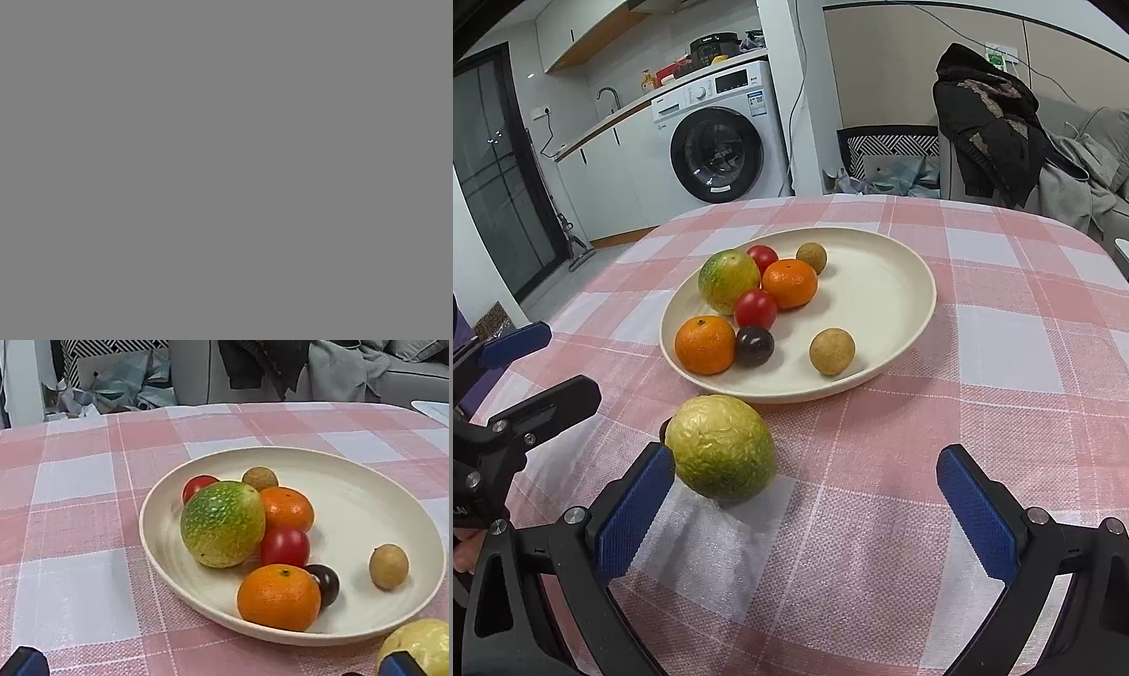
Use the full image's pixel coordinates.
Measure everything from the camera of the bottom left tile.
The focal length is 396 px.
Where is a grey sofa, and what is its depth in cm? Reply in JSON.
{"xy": [429, 382], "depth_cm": 120.0}
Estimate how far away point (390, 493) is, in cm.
28.1
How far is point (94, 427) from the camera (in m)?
0.42
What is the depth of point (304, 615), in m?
0.18
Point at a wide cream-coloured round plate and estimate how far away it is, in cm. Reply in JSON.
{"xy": [391, 513], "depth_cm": 27.7}
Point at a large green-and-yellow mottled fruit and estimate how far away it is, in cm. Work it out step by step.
Location: (222, 523)
Edges: (217, 482), (228, 568)
Size in the image = √((228 - 217)² + (568 - 482)²) = 87 px
Actual size ≈ 4.8 cm
Distance = focal length · actual size / size in the image = 396 · 4.8 / 87 = 21.8 cm
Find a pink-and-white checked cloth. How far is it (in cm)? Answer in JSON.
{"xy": [69, 584], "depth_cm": 22.9}
